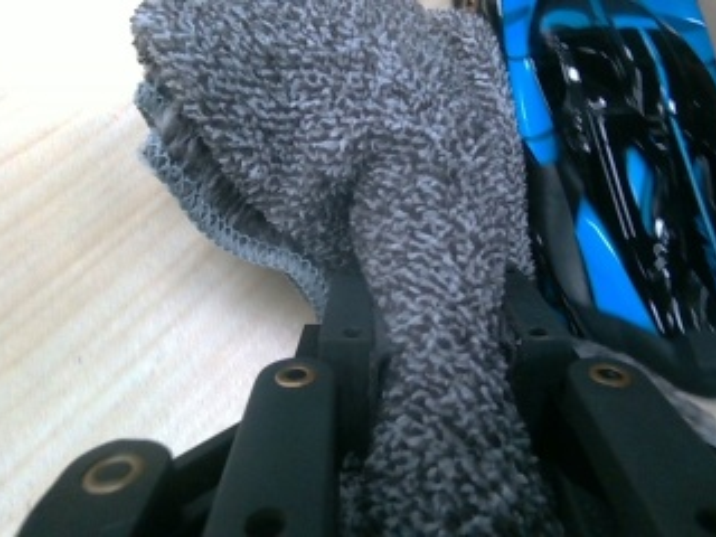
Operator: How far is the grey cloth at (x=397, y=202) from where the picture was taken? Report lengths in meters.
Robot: 0.082
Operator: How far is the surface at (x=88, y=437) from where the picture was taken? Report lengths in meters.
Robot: 0.109
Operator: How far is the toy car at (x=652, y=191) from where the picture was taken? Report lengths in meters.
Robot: 0.103
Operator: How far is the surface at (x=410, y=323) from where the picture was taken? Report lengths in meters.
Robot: 0.073
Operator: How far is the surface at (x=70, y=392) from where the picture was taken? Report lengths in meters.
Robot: 0.112
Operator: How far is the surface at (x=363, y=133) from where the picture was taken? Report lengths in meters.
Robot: 0.084
